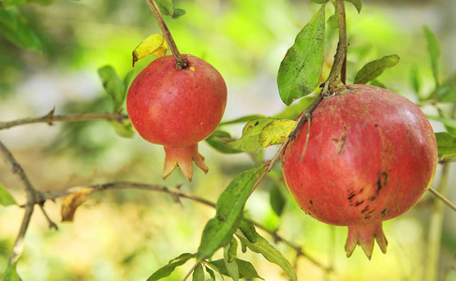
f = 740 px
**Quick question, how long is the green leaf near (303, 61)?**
0.056 m.

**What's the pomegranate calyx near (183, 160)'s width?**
0.022 m.

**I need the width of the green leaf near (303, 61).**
0.020 m.

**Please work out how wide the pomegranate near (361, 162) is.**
0.070 m.

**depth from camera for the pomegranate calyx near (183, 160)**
0.427 m.

